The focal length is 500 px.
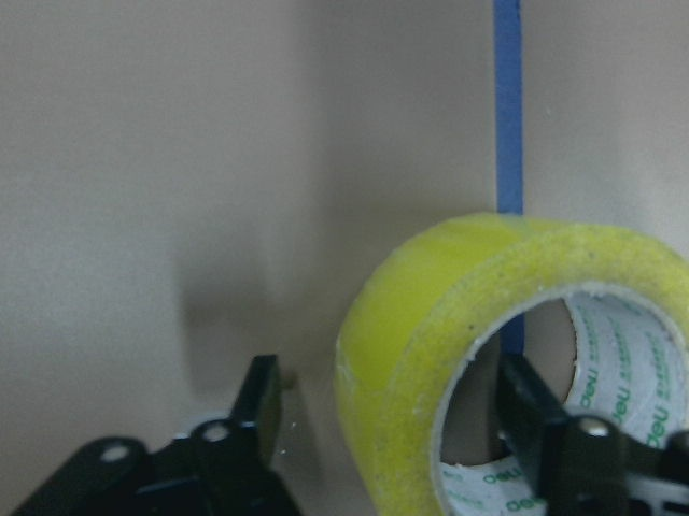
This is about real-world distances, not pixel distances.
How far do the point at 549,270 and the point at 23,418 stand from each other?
15.0 centimetres

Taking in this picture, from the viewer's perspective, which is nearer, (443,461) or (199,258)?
(199,258)

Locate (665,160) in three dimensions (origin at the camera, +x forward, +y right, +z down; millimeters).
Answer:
(187, 119, -37)

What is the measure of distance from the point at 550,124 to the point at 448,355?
102 mm

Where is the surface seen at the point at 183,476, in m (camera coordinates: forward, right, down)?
(0.097, -0.032, 0.042)

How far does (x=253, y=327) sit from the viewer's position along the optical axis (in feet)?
0.511

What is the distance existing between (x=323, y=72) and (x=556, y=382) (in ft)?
0.447

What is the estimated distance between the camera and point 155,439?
0.153 m

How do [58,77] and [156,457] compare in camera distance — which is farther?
[58,77]

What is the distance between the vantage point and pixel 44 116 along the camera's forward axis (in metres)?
0.136

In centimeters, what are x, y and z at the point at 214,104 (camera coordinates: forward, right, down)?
(14.6, -3.9, -4.5)

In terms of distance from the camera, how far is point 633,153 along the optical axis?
0.599ft

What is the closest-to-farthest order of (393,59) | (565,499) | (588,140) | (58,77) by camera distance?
1. (565,499)
2. (58,77)
3. (393,59)
4. (588,140)

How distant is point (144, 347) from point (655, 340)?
0.146 meters

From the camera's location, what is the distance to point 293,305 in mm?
158

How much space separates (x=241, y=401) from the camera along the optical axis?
0.390ft

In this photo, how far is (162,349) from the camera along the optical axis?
0.150 meters

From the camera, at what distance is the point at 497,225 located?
140mm

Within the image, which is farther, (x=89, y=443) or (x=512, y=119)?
(x=512, y=119)

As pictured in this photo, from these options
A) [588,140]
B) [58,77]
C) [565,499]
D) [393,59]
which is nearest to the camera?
[565,499]

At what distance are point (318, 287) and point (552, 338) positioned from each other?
90 mm

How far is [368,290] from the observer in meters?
0.155

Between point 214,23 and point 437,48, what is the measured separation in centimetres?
6.9
